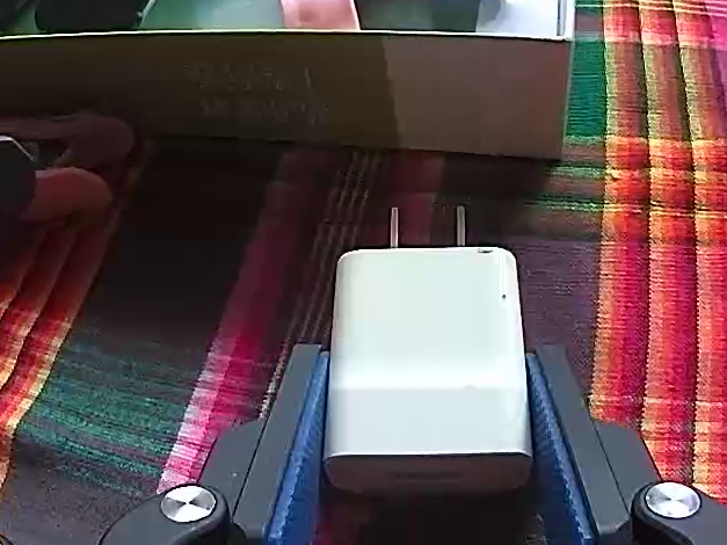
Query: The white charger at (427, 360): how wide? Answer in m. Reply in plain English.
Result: The true width of the white charger at (427, 360) is 0.032 m.
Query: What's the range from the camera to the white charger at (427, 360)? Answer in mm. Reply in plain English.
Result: The camera sees the white charger at (427, 360) at a depth of 112 mm.
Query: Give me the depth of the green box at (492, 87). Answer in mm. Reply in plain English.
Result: The camera sees the green box at (492, 87) at a depth of 148 mm.
